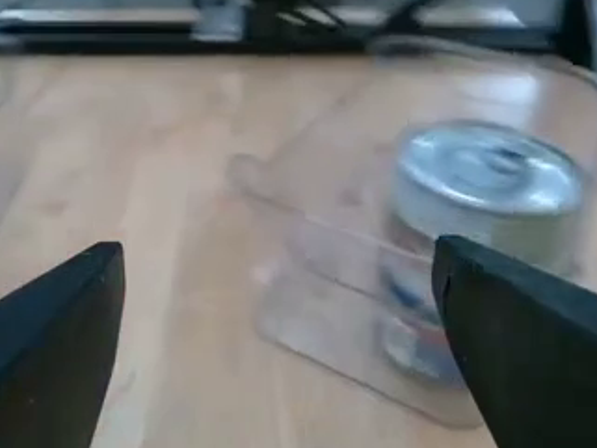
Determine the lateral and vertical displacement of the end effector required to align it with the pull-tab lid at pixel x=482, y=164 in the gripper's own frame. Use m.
Right by 0.116 m, down by 0.049 m

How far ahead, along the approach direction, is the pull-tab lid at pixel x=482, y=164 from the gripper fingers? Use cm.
17.5 cm

